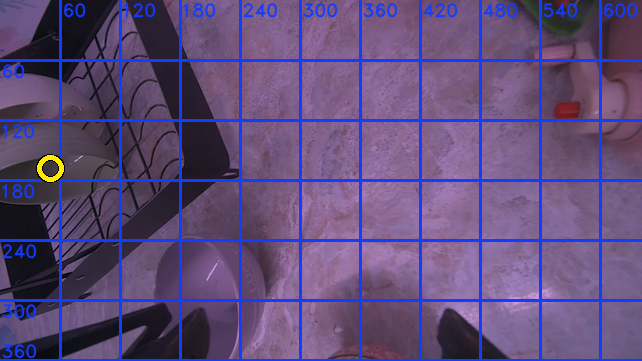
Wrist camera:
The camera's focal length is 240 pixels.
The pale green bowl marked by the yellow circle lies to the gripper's left.
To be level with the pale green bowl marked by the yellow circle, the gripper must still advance 23 cm.
